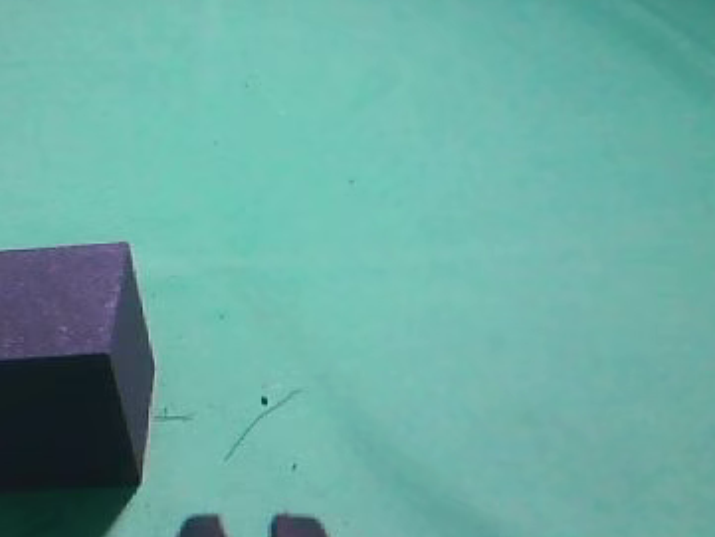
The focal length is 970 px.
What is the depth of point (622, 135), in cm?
44.6
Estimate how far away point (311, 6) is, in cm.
60.5
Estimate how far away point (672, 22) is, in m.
0.535
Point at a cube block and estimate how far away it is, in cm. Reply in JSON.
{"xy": [38, 367], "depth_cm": 27.7}
